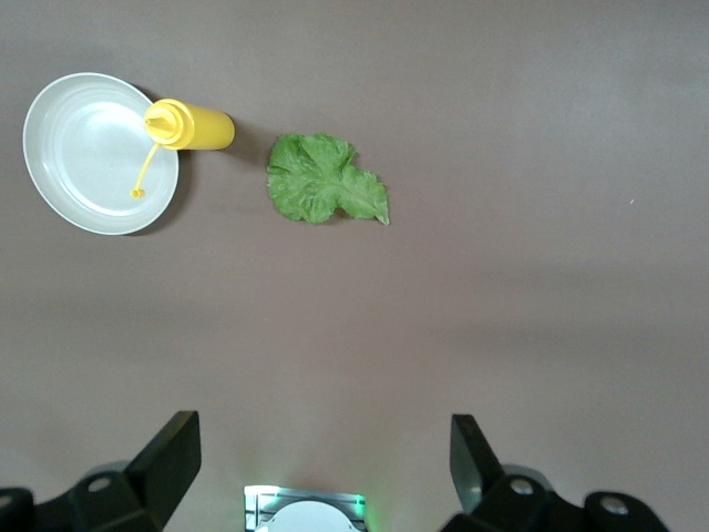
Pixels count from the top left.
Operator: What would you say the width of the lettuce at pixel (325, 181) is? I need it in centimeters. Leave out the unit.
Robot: 10.1
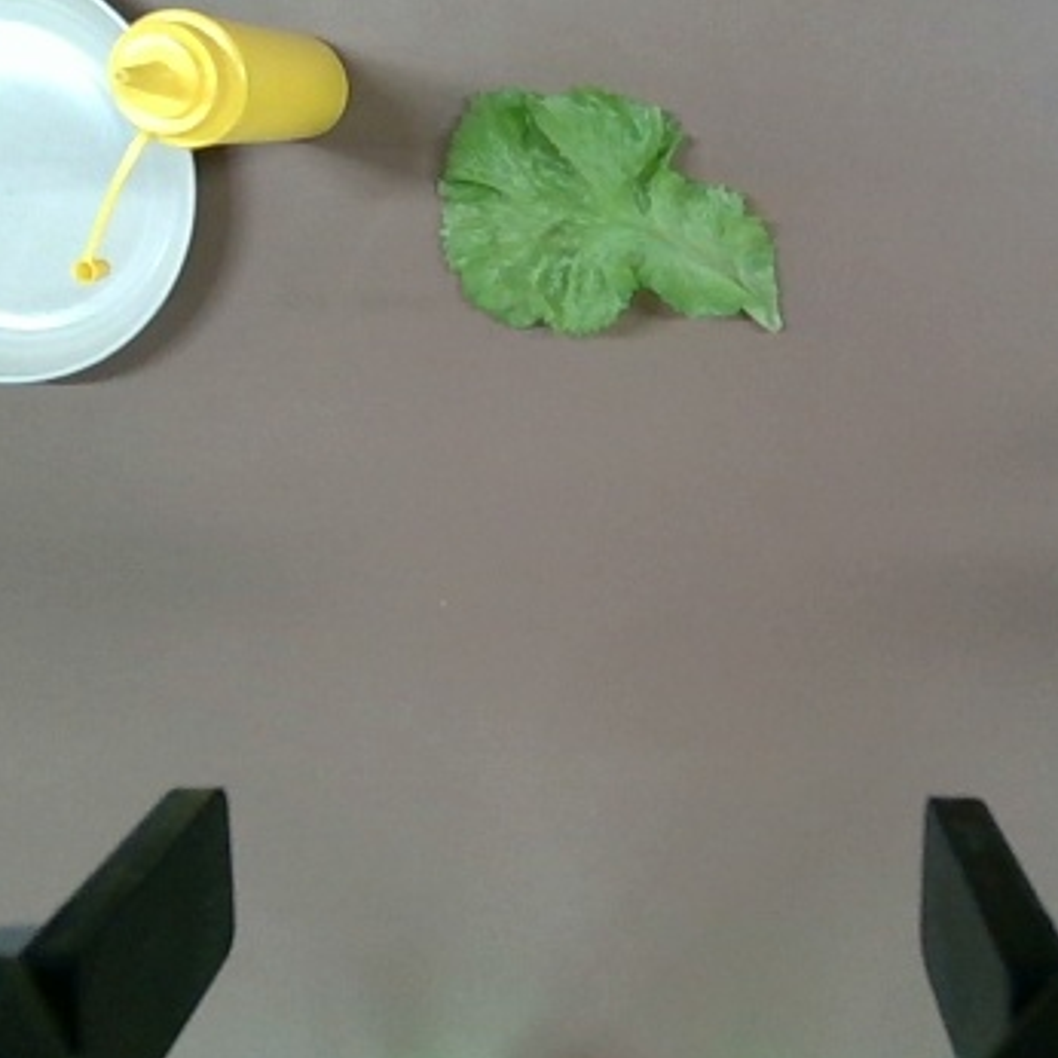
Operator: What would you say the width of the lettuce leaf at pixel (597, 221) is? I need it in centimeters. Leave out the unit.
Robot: 14.4
